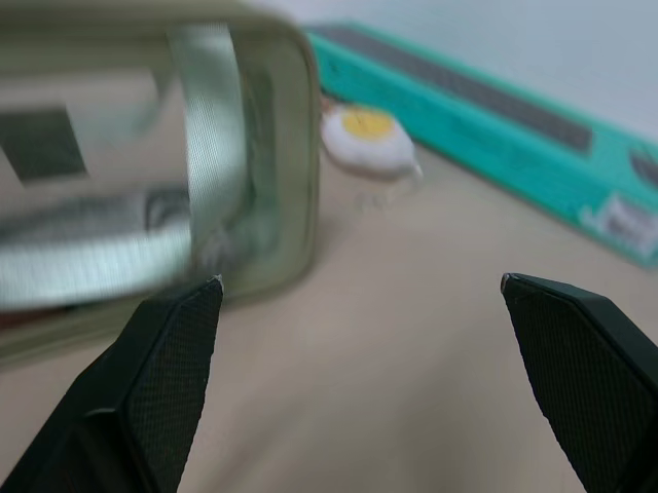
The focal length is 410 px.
Q1. Find the distance between the point at (76,253) and the camera.
A1. About 7.1 in.

Q2. Nearer to camera: the point at (547,287), or the point at (353,134)?
A2. I'd say the point at (547,287).

Q3. Tell me the distance from the viewpoint to the point at (388,178).
A3. I'd estimate 14.8 in.

Q4. Is the small yellow-and-white plush toy at (369,139) nearer than 7 in to the camera or not? Reply YES or NO.
A4. NO

Q5. Give me the depth of the point at (348,166).
A5. Estimated at 14.6 in.

Q6. The small yellow-and-white plush toy at (369,139) and the point at (388,178): distance?
A6. approx 1.6 in

Q7. Along the viewing direction, how far away is the point at (379,200)?
A7. About 13.7 in from the camera.

